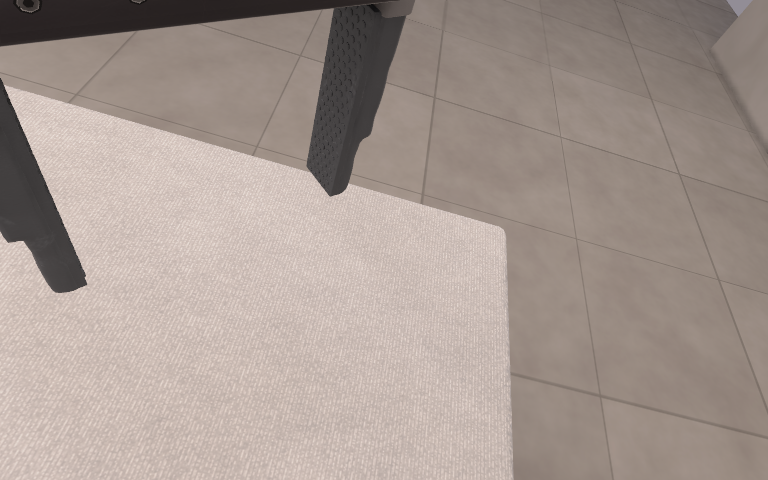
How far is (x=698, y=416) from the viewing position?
1.433 meters

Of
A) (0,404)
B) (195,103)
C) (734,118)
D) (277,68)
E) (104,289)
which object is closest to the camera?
(0,404)

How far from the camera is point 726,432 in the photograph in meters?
1.424

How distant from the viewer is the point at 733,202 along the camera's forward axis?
2.183m

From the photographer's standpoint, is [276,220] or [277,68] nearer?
[276,220]

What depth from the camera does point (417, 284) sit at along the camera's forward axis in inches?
21.38

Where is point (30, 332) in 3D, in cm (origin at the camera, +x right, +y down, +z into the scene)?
(-30.4, 8.0, 41.0)

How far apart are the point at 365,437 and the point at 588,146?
2057mm

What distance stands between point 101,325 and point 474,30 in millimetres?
2539

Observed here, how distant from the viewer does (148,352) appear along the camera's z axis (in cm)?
42.4

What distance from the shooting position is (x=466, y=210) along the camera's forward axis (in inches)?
67.25

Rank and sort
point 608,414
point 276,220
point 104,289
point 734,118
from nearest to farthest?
point 104,289 → point 276,220 → point 608,414 → point 734,118

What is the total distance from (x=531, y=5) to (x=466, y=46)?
33.13 inches

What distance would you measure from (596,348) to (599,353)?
1.7 centimetres

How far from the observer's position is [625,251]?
5.885 ft

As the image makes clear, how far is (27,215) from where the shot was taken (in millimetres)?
143

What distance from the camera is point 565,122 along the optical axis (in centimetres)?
222.7

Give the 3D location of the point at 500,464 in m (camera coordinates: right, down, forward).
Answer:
(0.109, 0.210, 0.445)

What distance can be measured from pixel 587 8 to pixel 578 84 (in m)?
1.015

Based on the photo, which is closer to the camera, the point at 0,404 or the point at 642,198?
the point at 0,404

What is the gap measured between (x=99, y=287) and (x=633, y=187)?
6.928 feet

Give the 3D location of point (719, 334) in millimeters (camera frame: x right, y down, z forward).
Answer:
(1169, 329, 1660)

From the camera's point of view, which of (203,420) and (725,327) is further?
(725,327)
